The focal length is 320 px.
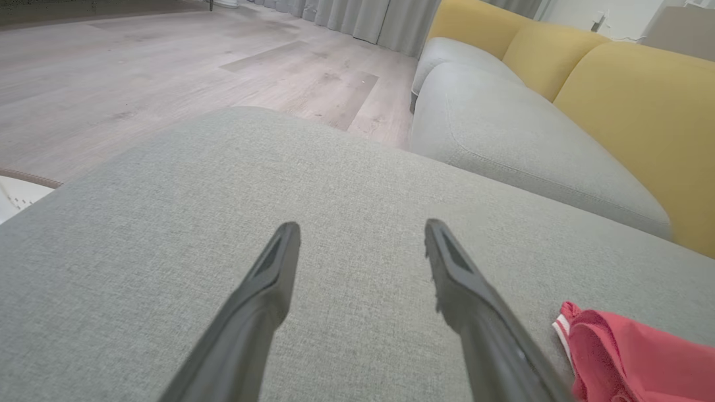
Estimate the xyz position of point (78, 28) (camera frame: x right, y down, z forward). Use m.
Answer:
(-1.378, -0.857, 1.534)

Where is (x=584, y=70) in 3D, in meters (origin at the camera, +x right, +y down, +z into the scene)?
(0.977, -0.560, 1.347)

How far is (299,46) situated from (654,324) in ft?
8.525

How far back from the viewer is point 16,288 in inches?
7.21

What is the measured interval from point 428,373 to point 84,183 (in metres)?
0.316

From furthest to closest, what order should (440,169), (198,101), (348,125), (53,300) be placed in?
(348,125) > (198,101) > (440,169) > (53,300)

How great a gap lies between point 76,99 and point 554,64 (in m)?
2.036

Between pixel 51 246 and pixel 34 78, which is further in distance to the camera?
pixel 34 78

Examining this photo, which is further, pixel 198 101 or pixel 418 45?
pixel 418 45

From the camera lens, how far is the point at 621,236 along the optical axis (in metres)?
0.424

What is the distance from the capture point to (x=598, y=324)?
7.84 inches

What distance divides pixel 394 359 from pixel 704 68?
1.212 m

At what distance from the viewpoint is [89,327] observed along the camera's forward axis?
174 millimetres

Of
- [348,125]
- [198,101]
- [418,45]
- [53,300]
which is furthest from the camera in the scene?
[418,45]

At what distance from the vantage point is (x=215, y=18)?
8.103ft

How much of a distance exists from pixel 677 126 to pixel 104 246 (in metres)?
1.202

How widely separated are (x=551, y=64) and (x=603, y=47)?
315mm

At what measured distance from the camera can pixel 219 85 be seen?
142.3 cm

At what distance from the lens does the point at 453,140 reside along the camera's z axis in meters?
0.709

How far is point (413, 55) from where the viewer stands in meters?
3.569

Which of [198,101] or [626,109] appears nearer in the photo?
[626,109]

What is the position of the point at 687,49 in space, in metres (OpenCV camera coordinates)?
(1.356, -0.623, 1.237)

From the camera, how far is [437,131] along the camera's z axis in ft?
2.642
